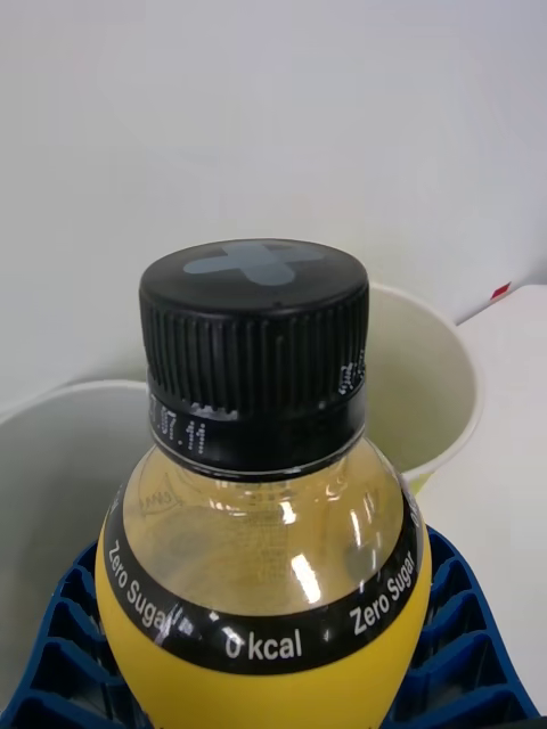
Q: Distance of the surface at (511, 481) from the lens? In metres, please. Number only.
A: 0.521
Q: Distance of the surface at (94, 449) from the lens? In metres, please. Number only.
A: 0.365
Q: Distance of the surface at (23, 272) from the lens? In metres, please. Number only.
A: 0.271
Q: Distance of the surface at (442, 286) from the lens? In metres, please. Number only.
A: 0.598
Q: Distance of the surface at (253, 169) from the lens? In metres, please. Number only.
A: 0.320
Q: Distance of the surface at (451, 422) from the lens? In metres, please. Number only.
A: 0.340
